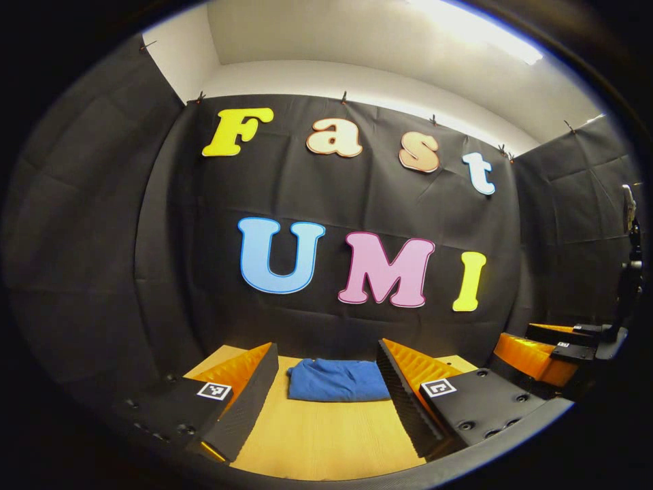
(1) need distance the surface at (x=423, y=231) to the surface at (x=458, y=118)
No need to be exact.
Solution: 86 cm
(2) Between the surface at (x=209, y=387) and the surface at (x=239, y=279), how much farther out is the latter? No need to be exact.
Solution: 72 cm
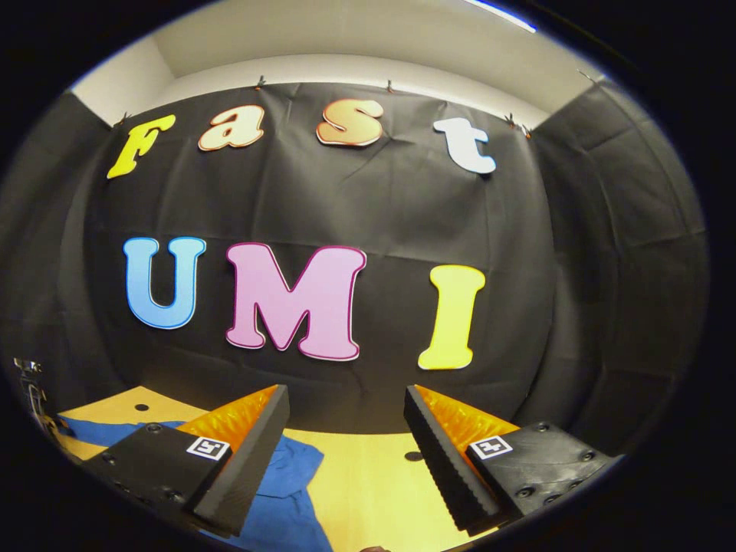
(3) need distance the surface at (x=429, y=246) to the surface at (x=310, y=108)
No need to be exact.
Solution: 63 cm
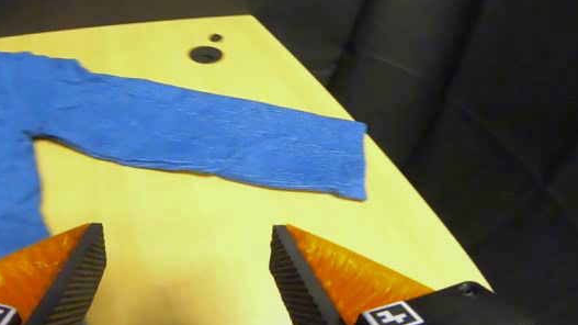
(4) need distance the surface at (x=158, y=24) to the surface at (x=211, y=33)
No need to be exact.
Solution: 10 cm
